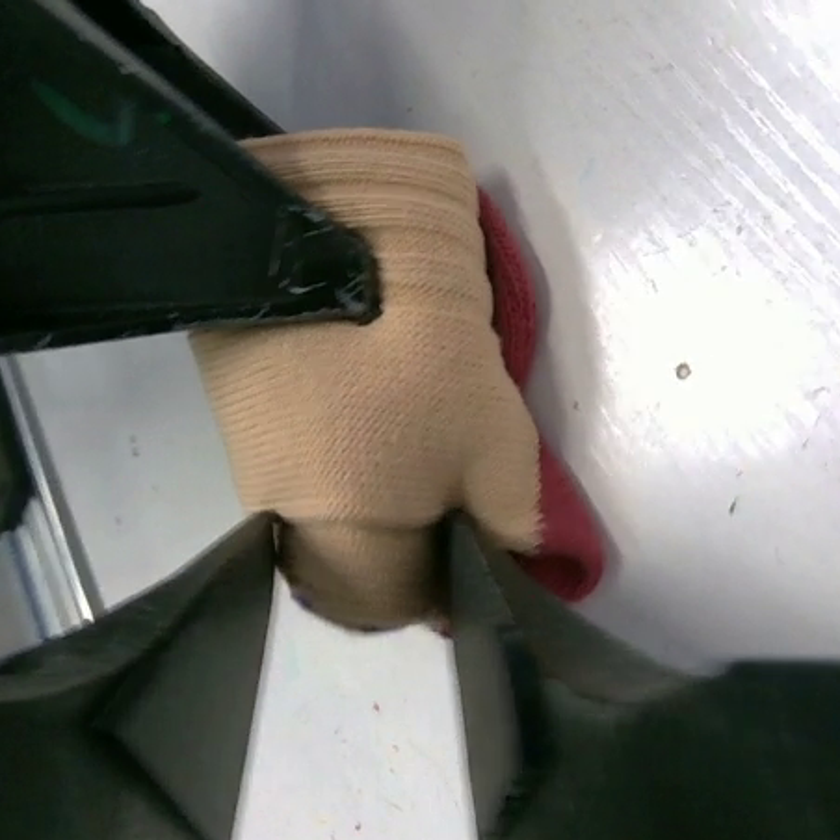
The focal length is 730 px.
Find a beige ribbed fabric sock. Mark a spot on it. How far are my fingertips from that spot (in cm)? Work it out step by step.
Where the fingertips would meet: at (360, 533), depth ≈ 14.9 cm
Beige ribbed fabric sock: at (381, 426), depth ≈ 13.1 cm
Ahead = object depth - fingertip depth = 13.1 - 14.9 = -1.8 cm
Right of the fingertips ≈ 0.4 cm
Down from the fingertips ≈ -2.1 cm
Straight-line distance = sqrt(ahead^2 + right^2 + down^2) = sqrt((-1.8)^2 + 0.4^2 + (-2.1)^2) = 2.8 cm
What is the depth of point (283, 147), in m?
0.13
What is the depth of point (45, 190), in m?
0.12
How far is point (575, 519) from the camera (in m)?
0.14
